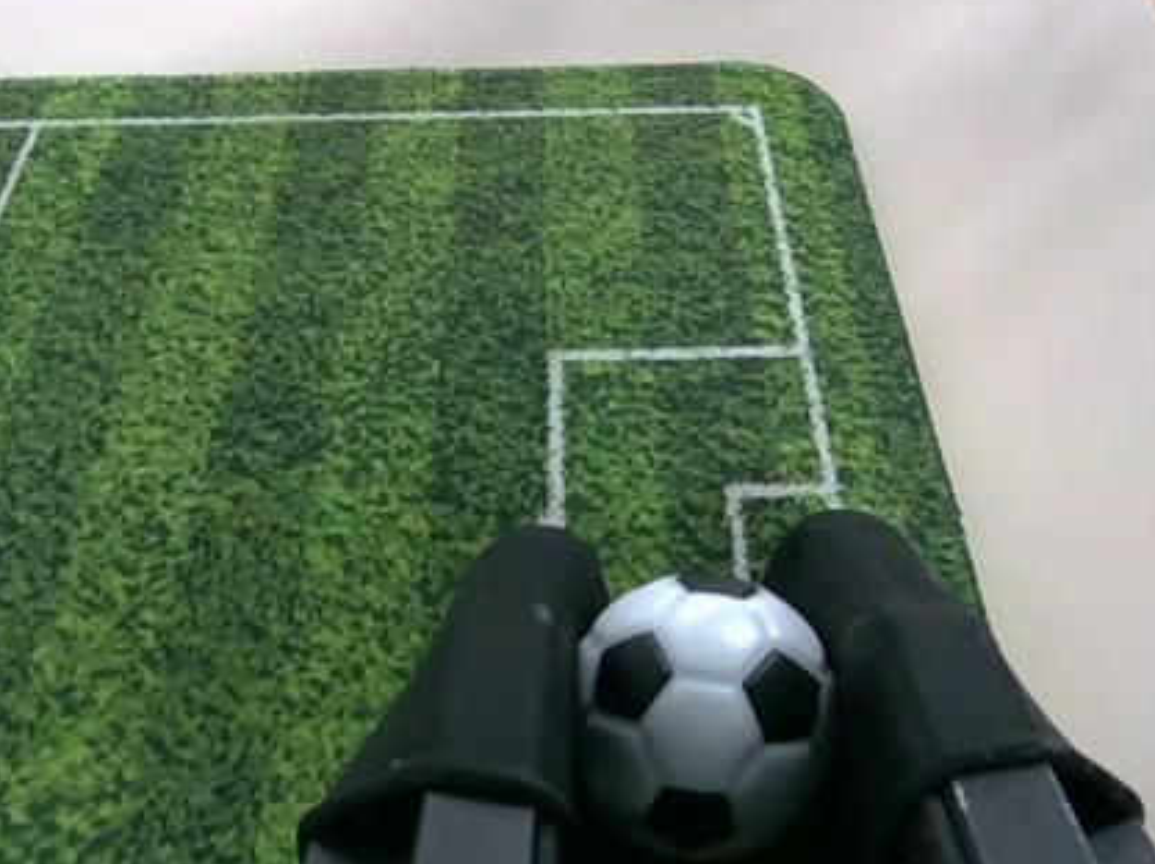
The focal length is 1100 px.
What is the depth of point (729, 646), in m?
0.08
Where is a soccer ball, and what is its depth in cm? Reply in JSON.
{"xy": [699, 713], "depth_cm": 7.7}
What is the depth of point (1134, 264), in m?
0.14
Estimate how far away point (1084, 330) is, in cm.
13.5
